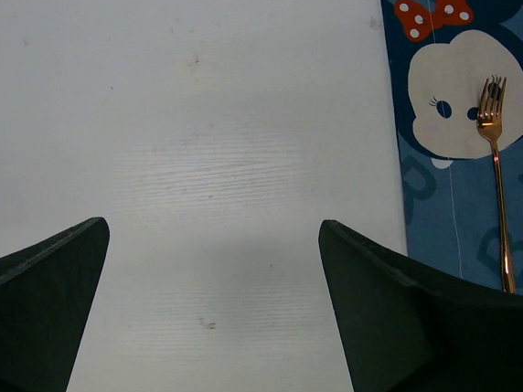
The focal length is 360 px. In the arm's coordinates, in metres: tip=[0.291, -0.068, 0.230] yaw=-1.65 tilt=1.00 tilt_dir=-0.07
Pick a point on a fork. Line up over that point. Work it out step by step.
Fork: pixel (489, 117)
Spot straight below the gripper: (227, 225)
Error right in the image ≈ 0.265 m
Error up in the image ≈ 0.108 m
Image right, in the arm's axes = (cos(yaw), sin(yaw)) = (cos(-1.65), sin(-1.65)) = (-0.079, -0.997)
Image up, in the arm's axes = (-sin(yaw), cos(yaw)) = (0.997, -0.079)
Move = error right × image right + error up × image up = 0.265 × (-0.079, -0.997) + 0.108 × (0.997, -0.079) = (0.087, -0.273) m
Target = tip + move = (0.291, -0.068) + (0.087, -0.273) = (0.378, -0.341) m
Distance to move = √(0.087² + (-0.273)²) = 0.287 m
Lined up before the move (within 0.02 m)? 0.287 ≥ 0.02, so no
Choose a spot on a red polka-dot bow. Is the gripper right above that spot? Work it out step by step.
Red polka-dot bow: pixel (453, 10)
Spot straight below the gripper: (227, 225)
Error right in the image ≈ 0.236 m
Error up in the image ≈ 0.222 m
Image right, in the arm's axes = (cos(yaw), sin(yaw)) = (cos(-1.65), sin(-1.65)) = (-0.079, -0.997)
Image up, in the arm's axes = (-sin(yaw), cos(yaw)) = (0.997, -0.079)
Move = error right × image right + error up × image up = 0.236 × (-0.079, -0.997) + 0.222 × (0.997, -0.079) = (0.203, -0.253) m
Target = tip + move = (0.291, -0.068) + (0.203, -0.253) = (0.494, -0.321) m
Distance to move = √(0.203² + (-0.253)²) = 0.324 m
Lined up (within 0.02 m)? 0.324 ≥ 0.02, so no
